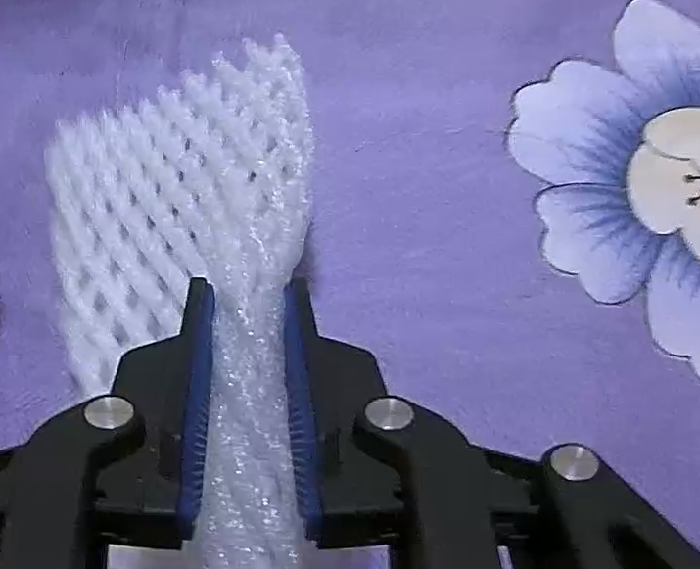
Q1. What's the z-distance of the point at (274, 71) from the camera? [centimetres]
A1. 17.2 cm.

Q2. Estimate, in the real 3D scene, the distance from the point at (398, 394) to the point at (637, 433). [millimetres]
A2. 67 mm.

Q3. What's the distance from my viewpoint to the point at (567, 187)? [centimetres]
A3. 17.9 cm.

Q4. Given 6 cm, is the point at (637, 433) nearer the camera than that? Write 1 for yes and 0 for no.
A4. 0

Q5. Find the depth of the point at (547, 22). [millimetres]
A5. 202 mm.

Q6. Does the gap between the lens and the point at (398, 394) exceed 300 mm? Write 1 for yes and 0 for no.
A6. 0

